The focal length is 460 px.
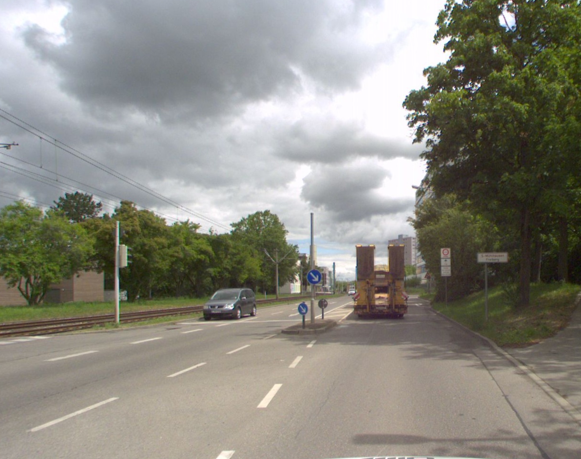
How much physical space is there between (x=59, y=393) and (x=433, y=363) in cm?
620

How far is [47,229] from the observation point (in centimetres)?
3379

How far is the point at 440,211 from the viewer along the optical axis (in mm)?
33499

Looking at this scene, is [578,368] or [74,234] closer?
[578,368]

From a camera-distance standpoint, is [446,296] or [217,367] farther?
[446,296]

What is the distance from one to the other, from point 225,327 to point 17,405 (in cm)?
1186

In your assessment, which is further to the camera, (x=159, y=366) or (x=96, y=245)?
(x=96, y=245)

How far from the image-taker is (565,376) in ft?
21.1

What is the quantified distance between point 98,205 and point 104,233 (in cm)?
5200

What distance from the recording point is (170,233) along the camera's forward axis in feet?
151

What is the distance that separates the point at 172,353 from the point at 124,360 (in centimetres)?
126

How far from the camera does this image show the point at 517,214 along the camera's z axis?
16321 millimetres

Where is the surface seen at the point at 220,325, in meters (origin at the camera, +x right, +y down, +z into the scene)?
(-2.76, 4.03, 20.30)

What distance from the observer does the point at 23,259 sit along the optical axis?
104 ft

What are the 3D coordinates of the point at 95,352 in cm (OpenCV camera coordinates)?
(-465, 306, 1251)

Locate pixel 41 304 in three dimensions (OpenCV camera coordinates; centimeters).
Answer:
(-1712, 549, 3710)

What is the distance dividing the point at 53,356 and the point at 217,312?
12.5 metres

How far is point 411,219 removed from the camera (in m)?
34.3

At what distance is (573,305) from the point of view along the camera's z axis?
13.2 meters

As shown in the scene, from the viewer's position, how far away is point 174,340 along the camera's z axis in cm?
1395

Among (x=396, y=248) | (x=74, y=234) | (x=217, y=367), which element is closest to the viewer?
(x=217, y=367)

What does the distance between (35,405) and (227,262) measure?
55544mm

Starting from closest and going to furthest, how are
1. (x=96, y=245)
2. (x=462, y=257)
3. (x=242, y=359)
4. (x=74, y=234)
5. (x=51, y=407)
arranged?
(x=51, y=407), (x=242, y=359), (x=462, y=257), (x=74, y=234), (x=96, y=245)
